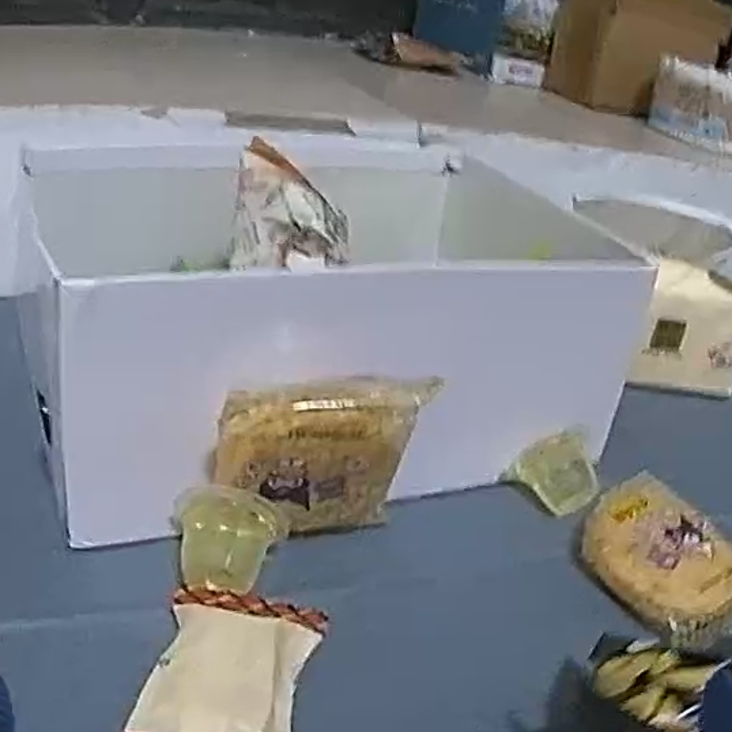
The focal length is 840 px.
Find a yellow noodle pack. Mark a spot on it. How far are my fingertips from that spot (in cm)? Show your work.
Where the fingertips would meet: pixel (362, 643), depth ~ 13.1 cm
Yellow noodle pack: pixel (317, 449), depth ~ 32.8 cm
Ahead = object depth - fingertip depth = 32.8 - 13.1 = 19.7 cm
Right of the fingertips ~ -1.8 cm
Down from the fingertips ~ -2.5 cm
Straight-line distance = sqrt(ahead**2 + right**2 + down**2) = sqrt(19.7**2 + (-1.8)**2 + (-2.5)**2) = 19.9 cm
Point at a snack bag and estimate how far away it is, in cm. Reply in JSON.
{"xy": [289, 210], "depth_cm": 40.0}
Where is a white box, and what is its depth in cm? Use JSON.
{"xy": [336, 328], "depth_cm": 32.9}
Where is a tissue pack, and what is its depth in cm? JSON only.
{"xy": [697, 332], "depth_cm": 52.9}
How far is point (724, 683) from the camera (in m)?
0.103
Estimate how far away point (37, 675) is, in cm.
27.5
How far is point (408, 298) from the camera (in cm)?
33.7
